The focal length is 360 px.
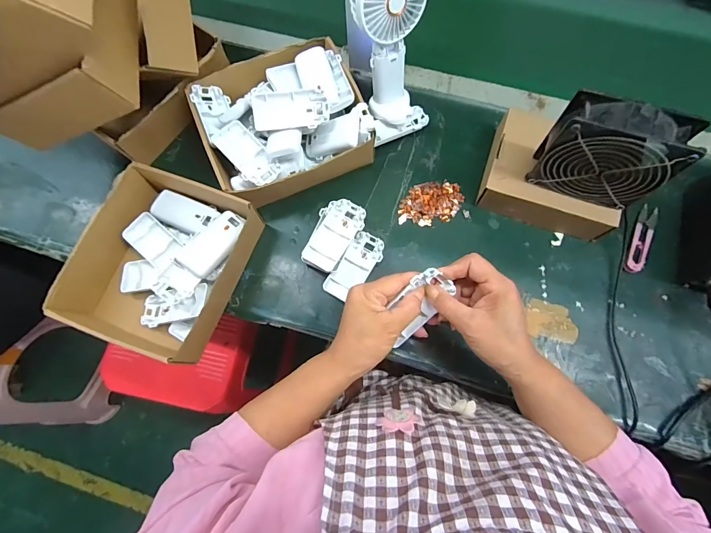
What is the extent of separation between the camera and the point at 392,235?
0.49 m

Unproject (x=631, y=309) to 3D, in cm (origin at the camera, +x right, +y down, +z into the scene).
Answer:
(34.6, 5.4, 45.0)

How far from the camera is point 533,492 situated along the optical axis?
246mm

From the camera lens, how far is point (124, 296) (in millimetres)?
476

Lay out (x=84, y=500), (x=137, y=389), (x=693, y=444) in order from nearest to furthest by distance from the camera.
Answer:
(x=693, y=444), (x=137, y=389), (x=84, y=500)

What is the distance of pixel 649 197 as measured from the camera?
0.48m

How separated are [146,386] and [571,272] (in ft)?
2.56

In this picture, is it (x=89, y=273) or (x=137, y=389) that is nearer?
(x=89, y=273)

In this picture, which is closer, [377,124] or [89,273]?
[89,273]

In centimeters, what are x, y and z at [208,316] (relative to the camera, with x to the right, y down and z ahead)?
(-17.7, 6.1, 43.2)

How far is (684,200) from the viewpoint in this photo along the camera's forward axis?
0.49 meters

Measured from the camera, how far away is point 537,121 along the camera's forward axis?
18.47 inches

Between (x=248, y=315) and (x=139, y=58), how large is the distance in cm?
34.1

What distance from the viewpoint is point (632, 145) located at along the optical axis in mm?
342

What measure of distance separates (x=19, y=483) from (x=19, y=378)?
1.125 feet

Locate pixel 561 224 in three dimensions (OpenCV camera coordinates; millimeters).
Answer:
(277, -56, 484)

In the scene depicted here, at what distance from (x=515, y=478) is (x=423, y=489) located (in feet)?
0.22

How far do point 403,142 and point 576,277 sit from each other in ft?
0.98

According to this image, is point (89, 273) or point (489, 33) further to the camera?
point (489, 33)

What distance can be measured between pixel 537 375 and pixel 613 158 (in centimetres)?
23.3

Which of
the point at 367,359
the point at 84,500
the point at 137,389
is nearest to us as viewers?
the point at 367,359

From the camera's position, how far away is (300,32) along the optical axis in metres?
0.69

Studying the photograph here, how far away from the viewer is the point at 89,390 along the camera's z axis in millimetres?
1028
